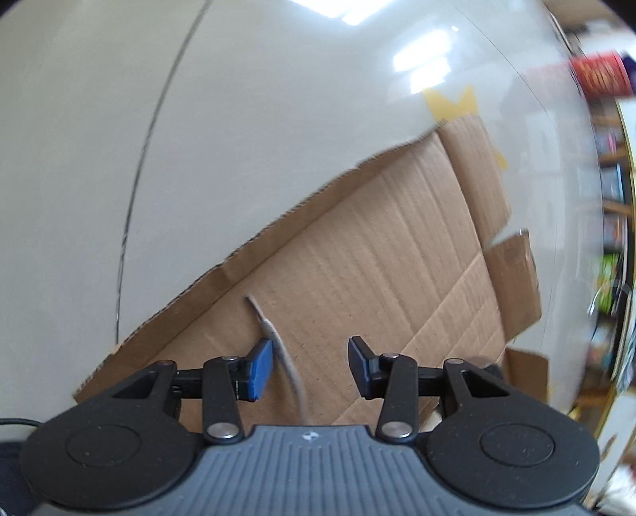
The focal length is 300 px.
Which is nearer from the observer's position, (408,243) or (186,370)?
(186,370)

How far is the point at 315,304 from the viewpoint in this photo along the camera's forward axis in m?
0.180

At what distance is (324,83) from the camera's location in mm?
173

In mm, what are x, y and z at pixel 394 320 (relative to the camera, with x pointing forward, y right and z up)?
(211, 62, -35)

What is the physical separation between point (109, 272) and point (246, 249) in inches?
3.04

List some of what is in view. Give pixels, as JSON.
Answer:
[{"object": "lace", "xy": [286, 357]}]

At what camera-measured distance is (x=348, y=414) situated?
0.661 ft

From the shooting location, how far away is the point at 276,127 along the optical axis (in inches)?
6.39

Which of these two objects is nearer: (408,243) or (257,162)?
(257,162)

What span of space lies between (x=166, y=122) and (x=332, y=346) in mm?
170

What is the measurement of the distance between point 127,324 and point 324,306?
0.118m

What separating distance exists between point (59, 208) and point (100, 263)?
40 mm

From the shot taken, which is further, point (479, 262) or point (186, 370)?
point (479, 262)

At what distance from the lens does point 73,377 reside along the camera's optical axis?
4.74 inches

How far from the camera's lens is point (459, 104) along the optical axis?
0.240m

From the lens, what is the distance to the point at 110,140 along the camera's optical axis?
120 mm

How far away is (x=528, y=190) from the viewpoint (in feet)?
1.061

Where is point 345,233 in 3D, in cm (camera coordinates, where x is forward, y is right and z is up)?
(18.4, 2.2, 2.5)
